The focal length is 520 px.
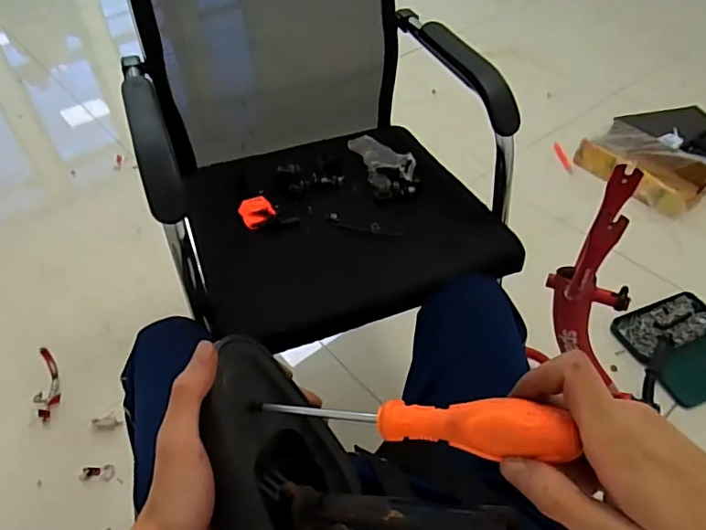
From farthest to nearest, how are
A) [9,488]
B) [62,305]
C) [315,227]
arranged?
1. [62,305]
2. [9,488]
3. [315,227]

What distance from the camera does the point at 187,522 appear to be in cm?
30.4

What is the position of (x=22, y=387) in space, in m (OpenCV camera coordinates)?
(-0.713, 0.265, 1.124)

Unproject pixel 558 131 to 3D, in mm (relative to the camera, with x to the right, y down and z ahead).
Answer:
(739, -482, 1877)

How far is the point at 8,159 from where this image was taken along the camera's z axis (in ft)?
7.506

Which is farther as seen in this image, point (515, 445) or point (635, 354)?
point (635, 354)

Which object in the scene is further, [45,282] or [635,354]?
[45,282]

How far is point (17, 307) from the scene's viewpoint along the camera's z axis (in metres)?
1.282

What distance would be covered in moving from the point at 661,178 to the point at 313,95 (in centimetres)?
104.6

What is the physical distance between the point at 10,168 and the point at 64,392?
1.615m

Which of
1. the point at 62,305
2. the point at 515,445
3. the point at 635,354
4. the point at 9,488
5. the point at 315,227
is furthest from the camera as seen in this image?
the point at 62,305

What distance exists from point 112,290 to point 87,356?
189mm

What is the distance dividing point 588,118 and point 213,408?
6.307 feet

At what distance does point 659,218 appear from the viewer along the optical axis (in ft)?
4.673

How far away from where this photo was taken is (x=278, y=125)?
152.8cm

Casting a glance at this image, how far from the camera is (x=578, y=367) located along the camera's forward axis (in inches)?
9.76

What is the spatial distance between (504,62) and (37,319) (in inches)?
69.59

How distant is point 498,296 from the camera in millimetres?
696

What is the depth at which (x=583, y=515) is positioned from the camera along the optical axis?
0.759 feet

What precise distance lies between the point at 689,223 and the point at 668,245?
9.6 centimetres

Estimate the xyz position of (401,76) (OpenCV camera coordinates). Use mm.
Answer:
(181, -700, 1932)

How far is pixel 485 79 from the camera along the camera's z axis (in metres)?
0.776
